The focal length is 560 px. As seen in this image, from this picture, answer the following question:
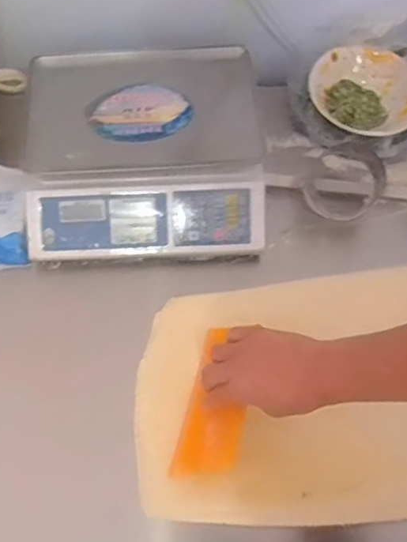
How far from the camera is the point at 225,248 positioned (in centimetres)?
80.9

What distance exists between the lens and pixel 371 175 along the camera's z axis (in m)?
0.897

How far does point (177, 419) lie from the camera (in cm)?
71.5

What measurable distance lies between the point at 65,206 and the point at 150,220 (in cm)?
12.1

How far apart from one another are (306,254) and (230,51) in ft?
1.076

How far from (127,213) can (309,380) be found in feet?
1.154

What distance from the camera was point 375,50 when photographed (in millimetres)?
927

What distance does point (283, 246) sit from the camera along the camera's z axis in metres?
0.846

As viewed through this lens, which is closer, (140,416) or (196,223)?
(140,416)

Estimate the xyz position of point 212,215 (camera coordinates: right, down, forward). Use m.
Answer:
(0.010, -0.078, 0.789)

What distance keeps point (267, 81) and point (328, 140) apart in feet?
0.462

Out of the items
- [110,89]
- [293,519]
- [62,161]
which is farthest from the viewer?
[110,89]

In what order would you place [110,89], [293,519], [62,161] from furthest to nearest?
[110,89] → [62,161] → [293,519]

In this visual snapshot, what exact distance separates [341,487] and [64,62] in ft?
2.250

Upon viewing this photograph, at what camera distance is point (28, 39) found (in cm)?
91.0

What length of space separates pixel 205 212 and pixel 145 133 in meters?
0.142

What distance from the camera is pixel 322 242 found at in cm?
88.6

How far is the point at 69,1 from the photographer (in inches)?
34.43

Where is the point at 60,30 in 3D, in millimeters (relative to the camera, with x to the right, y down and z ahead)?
(-237, -400, 907)

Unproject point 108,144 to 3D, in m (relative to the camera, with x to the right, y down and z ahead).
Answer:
(-0.135, -0.179, 0.784)

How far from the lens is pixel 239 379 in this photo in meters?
0.595

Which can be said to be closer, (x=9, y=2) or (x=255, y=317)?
(x=255, y=317)

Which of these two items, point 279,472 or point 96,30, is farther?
point 96,30
